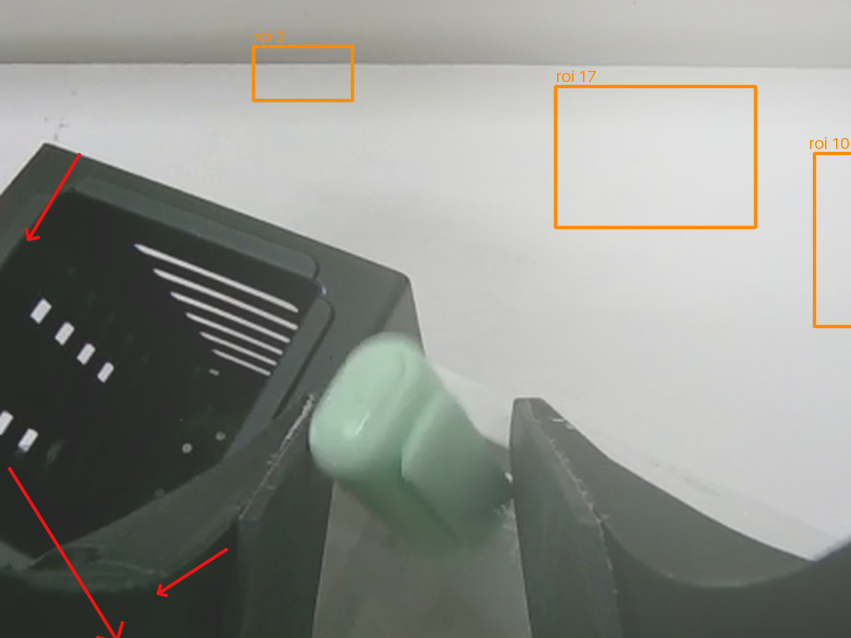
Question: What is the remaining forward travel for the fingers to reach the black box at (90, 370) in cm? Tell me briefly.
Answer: 5 cm ahead.

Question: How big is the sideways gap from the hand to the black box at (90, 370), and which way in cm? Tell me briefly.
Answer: Probably 9 cm to the left.

